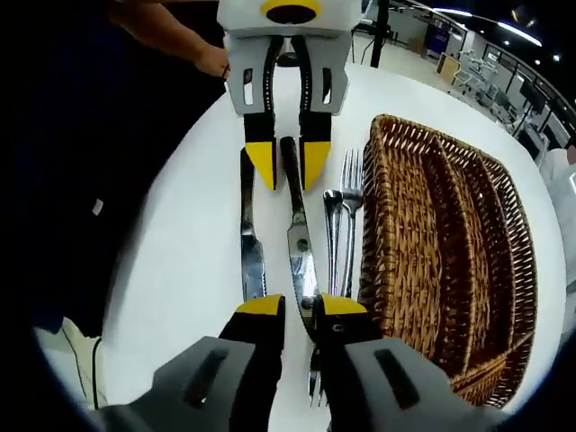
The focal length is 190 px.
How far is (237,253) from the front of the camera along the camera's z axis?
0.155 m

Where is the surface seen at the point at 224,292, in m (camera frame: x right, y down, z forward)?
(-0.062, 0.068, 0.137)

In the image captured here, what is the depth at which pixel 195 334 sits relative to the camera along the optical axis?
0.116 metres

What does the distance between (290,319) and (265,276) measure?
0.040 m

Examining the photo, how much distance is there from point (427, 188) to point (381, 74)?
404mm

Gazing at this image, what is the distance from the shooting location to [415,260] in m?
0.144

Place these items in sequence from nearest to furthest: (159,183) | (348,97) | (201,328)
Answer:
1. (201,328)
2. (159,183)
3. (348,97)

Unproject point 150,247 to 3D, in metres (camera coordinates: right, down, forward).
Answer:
(-0.158, 0.039, 0.153)

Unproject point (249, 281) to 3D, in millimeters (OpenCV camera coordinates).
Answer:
(-40, 58, 143)

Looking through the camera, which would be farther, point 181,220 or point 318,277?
point 181,220

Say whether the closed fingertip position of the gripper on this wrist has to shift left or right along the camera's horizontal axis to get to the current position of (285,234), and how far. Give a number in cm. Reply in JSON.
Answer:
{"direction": "left", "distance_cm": 2.3}

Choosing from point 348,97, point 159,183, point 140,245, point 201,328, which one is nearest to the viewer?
point 201,328

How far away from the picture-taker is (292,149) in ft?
0.699

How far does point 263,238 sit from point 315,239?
0.045m

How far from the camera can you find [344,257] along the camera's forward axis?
152 mm

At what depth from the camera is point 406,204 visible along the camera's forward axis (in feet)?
0.565

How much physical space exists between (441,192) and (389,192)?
93 mm

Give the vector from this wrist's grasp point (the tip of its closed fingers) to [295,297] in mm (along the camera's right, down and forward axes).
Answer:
(-14, 13, 9)

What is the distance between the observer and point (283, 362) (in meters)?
0.110

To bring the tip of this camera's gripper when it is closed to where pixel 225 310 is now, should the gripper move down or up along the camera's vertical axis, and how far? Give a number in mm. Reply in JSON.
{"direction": "down", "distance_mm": 26}

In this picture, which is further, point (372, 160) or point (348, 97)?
point (348, 97)

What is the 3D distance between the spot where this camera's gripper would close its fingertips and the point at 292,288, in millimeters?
22

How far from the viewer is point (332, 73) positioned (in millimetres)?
104

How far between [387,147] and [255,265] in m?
0.202

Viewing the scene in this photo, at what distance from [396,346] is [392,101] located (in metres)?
0.390

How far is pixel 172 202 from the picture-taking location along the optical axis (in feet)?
0.595

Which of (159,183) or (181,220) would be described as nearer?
(181,220)
